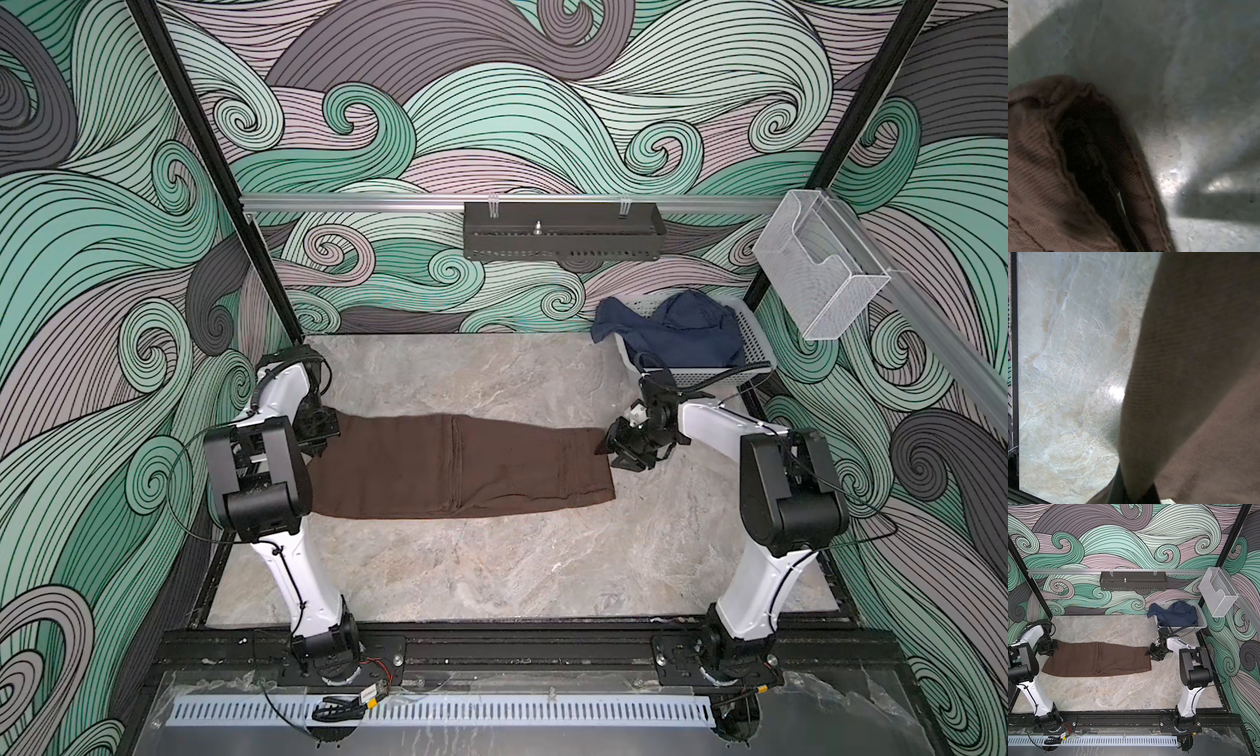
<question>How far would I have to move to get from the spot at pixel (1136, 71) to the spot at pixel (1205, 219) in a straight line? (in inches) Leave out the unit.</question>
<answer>2.7</answer>
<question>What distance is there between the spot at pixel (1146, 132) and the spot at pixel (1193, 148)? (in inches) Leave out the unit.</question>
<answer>0.8</answer>
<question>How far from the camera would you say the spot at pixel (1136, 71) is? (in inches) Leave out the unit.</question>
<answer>3.4</answer>
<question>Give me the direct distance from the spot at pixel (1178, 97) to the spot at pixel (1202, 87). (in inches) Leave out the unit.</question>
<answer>0.3</answer>
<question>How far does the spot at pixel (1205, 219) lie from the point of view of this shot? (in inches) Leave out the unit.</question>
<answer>3.9</answer>
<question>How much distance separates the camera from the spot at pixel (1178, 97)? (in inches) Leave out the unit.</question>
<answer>3.3</answer>
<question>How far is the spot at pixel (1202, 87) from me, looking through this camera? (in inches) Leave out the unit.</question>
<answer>3.1</answer>
